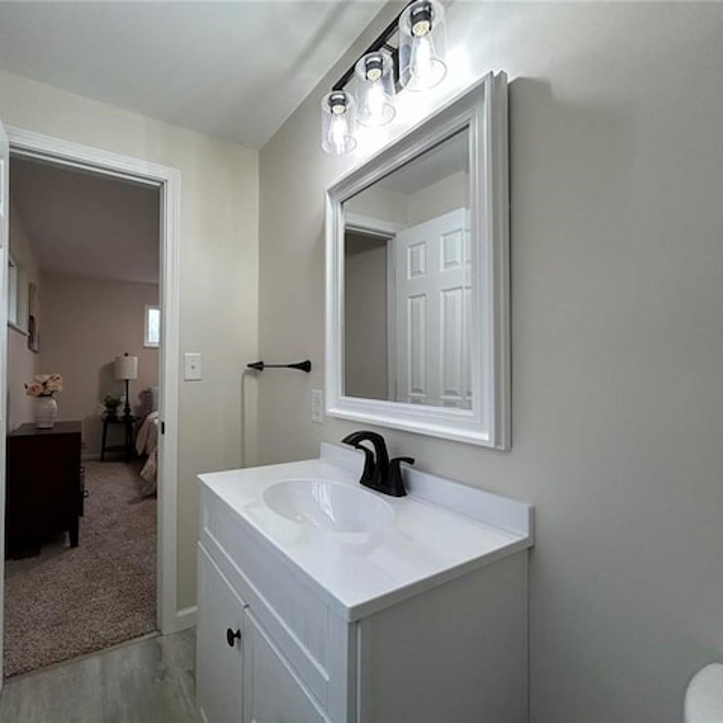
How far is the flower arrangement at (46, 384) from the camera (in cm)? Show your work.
Opposite edges: (23, 386), (63, 384)
True size ~ 27.0 cm
Size in the image = sqrt((63 - 23)**2 + (386 - 384)**2) = 40 px
Focal length ~ 400 px
Distance from the camera = focal length * true size / size in the image = 400 * 27.0 / 40 = 270.0 cm
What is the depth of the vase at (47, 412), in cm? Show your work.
Opposite edges: (45, 396), (45, 428)
True size ~ 21.7 cm
Size in the image = 428 - 396 = 32 px
Distance from the camera = focal length * true size / size in the image = 400 * 21.7 / 32 = 271.2 cm
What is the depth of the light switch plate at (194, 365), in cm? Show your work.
Opposite edges: (193, 352), (193, 381)
True size ~ 13.3 cm
Size in the image = 381 - 352 = 29 px
Distance from the camera = focal length * true size / size in the image = 400 * 13.3 / 29 = 183.4 cm
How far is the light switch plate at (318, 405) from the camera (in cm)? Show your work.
Opposite edges: (317, 389), (317, 422)
True size ~ 13.1 cm
Size in the image = 422 - 389 = 33 px
Distance from the camera = focal length * true size / size in the image = 400 * 13.1 / 33 = 158.8 cm
